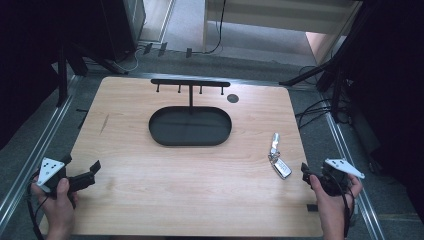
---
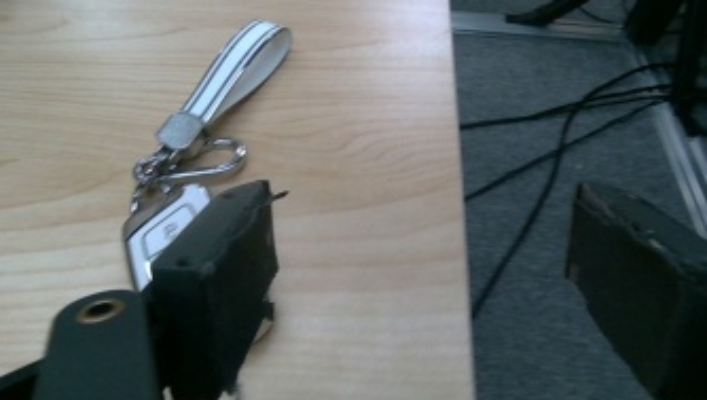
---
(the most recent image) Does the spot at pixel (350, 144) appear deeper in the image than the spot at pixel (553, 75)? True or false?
False.
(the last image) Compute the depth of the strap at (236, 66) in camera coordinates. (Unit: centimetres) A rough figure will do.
Around 22 cm.
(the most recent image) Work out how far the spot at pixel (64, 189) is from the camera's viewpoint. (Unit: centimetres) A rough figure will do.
Around 20 cm.
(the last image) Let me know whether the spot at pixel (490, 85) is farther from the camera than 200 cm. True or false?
False.
